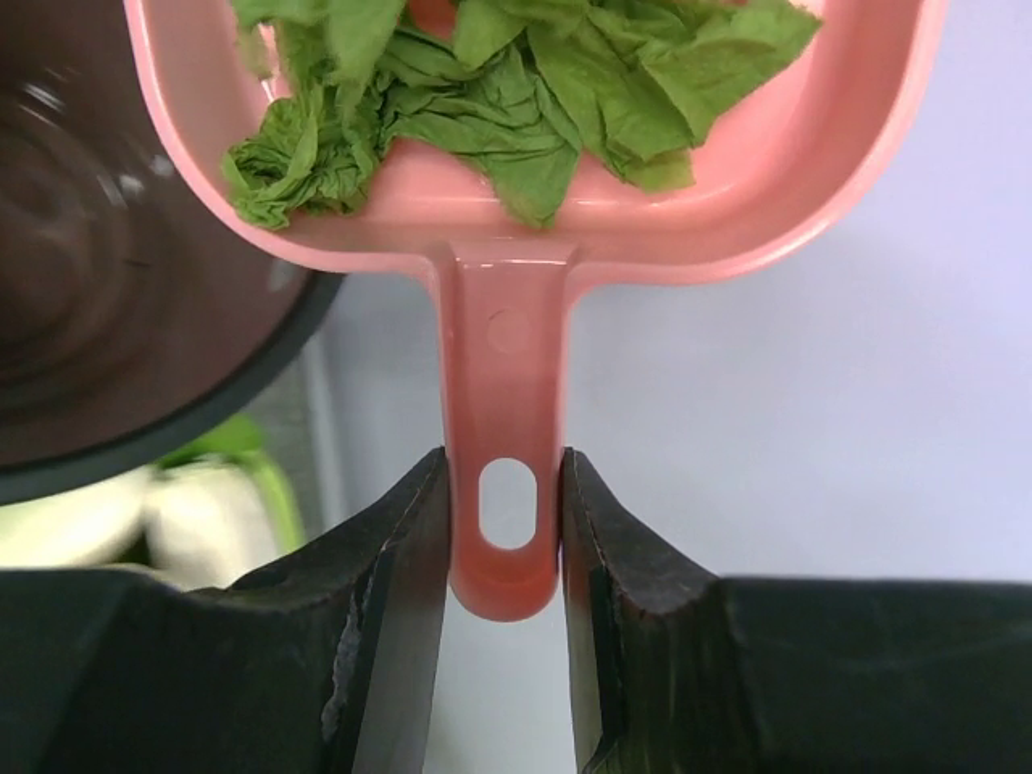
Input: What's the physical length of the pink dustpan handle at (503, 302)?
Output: 3.3 inches
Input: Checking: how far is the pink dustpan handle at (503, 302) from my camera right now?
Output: 5.0 inches
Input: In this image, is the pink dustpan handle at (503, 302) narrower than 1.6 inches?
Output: yes
